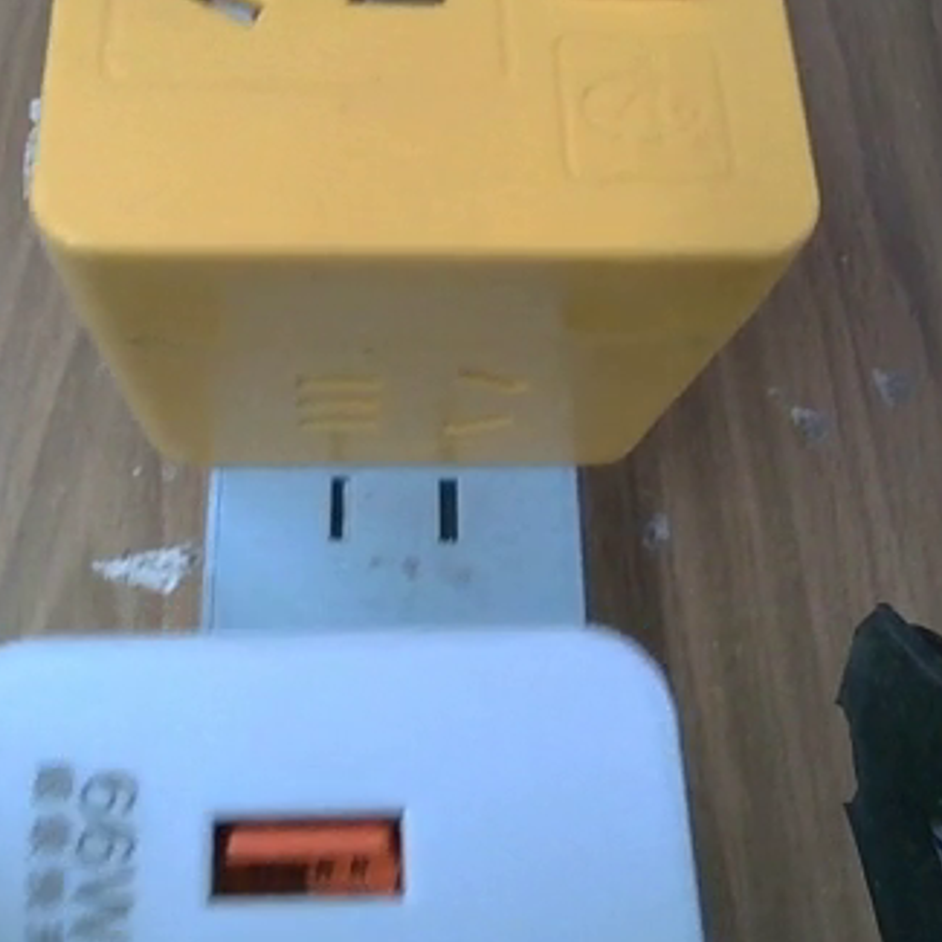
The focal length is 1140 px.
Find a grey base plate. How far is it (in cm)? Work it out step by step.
Location: (395, 537)
Edges: (202, 551), (582, 544)
Span in pixels = sqrt((582 - 202)**2 + (551 - 544)**2) = 380 px
True span ~ 4.4 cm
Depth = focal length * true span / span in pixels = 1140 * 4.4 / 380 = 13.2 cm
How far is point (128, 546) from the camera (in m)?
0.157
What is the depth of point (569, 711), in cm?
7.7
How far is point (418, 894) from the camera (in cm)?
7.2
